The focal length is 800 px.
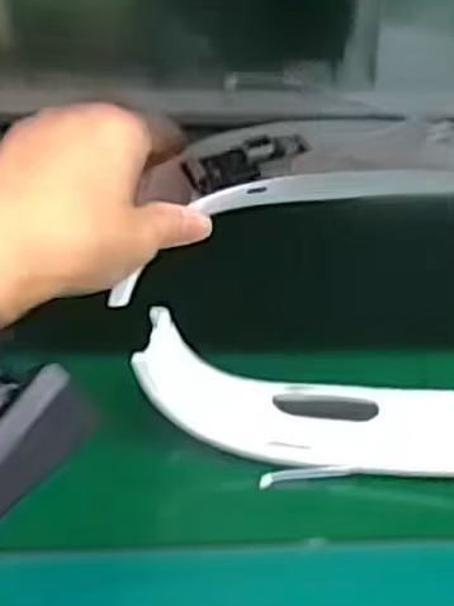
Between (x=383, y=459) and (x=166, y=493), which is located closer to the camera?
(x=383, y=459)

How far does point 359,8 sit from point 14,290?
88.7 centimetres

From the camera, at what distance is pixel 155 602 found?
54.4 centimetres

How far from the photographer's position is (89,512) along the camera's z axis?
534mm

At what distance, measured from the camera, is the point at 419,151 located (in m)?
0.386

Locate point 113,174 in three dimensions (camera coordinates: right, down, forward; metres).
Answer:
(-0.040, -0.046, 0.292)

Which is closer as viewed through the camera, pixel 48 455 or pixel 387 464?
pixel 48 455

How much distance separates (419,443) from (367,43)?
711mm

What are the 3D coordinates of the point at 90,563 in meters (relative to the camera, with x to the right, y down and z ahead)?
(-0.088, 0.170, 0.532)

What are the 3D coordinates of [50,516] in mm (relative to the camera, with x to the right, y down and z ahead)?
(-111, 135, 520)

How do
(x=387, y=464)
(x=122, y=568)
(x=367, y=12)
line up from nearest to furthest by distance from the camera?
(x=387, y=464)
(x=122, y=568)
(x=367, y=12)

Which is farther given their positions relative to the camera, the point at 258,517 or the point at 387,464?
the point at 258,517

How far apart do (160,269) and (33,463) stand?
0.308 meters

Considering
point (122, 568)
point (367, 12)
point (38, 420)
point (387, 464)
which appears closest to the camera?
point (38, 420)

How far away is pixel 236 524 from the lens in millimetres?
564

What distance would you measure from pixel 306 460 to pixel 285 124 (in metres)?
0.175

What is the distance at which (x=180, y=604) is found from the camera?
21.58 inches

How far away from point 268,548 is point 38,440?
32.5 centimetres

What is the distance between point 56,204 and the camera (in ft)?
0.904

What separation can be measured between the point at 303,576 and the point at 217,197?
32.1cm

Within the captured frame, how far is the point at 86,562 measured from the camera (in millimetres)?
530

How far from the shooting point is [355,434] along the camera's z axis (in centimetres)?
42.9

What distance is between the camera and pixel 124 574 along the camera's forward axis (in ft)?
1.780
